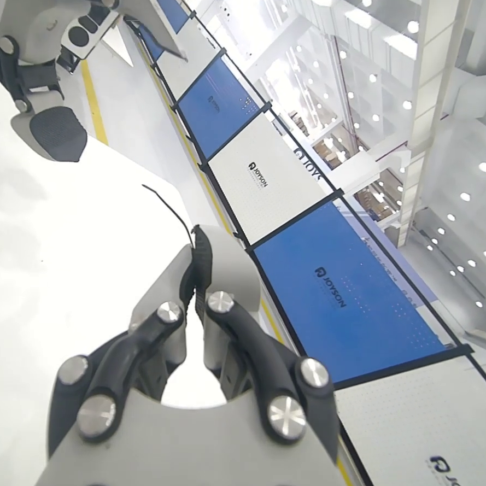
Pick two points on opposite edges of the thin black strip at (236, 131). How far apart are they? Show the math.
Real span: about 90.6 cm
Edge pixels: (207, 157), (269, 103)
Apparent span = sqrt((269 - 207)^2 + (157 - 103)^2) = 82 px
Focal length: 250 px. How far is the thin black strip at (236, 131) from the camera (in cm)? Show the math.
Distance = focal length * real span / apparent span = 250 * 90.6 / 82 = 276.2 cm
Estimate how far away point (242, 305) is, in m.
0.093
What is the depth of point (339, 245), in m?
1.904
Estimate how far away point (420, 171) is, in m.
4.040
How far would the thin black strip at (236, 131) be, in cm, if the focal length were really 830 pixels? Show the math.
Distance = focal length * real span / apparent span = 830 * 90.6 / 82 = 917.0 cm
